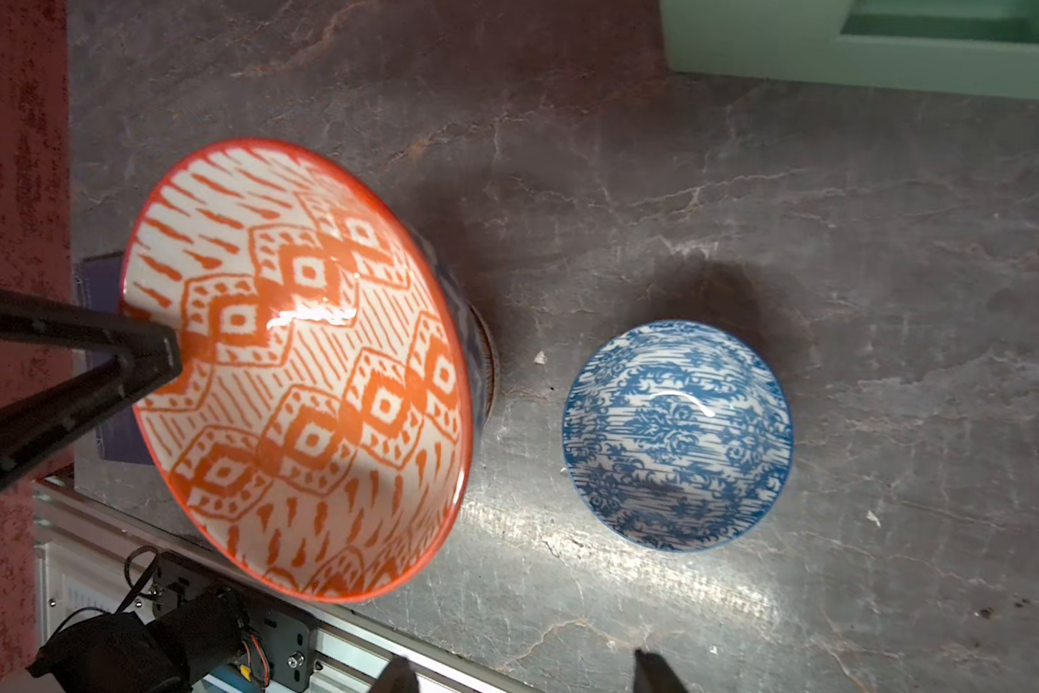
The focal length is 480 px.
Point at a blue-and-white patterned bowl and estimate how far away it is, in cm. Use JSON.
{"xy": [677, 432], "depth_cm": 30.5}
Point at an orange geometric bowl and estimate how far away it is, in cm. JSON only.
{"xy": [309, 429], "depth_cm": 17.9}
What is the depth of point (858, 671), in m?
0.295
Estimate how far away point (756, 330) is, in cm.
29.1
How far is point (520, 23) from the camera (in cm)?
31.3
